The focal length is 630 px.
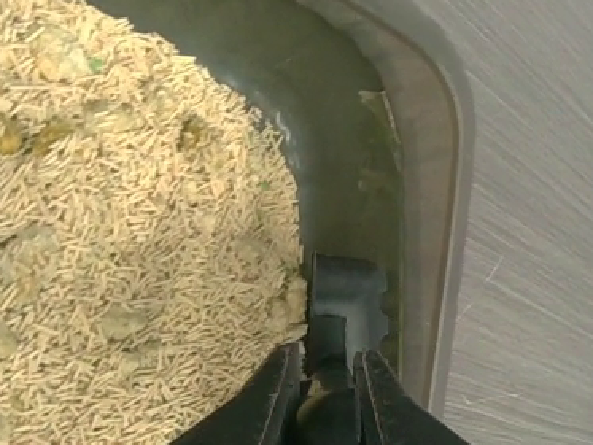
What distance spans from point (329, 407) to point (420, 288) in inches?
6.25

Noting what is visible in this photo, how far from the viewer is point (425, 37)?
22.0cm

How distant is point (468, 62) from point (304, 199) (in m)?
0.183

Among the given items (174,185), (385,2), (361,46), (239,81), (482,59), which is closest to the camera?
(385,2)

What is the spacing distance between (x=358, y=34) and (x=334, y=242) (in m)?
0.109

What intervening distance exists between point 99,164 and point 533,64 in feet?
1.194

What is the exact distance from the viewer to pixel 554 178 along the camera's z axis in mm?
493

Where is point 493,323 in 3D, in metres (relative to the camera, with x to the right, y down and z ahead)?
(0.140, 0.072, 0.432)

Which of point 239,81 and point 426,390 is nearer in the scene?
point 426,390

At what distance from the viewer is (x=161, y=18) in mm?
261

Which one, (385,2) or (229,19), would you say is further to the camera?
(229,19)

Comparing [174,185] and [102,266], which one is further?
[174,185]

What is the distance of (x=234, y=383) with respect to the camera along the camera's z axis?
28.3cm

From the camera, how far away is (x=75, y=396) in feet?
0.752

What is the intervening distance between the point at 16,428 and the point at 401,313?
15.3 cm

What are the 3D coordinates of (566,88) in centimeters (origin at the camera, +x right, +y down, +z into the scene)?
(22.3, -11.0, 51.3)

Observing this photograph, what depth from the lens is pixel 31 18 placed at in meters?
0.237

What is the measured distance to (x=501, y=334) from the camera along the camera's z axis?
1.435 feet

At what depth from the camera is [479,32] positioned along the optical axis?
0.438 m

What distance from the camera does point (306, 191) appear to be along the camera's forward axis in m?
0.321

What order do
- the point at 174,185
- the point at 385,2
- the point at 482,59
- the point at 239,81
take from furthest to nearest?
the point at 482,59
the point at 239,81
the point at 174,185
the point at 385,2

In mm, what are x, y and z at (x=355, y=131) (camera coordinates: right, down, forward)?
(27, -41, 288)

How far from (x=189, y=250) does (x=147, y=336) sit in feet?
0.135
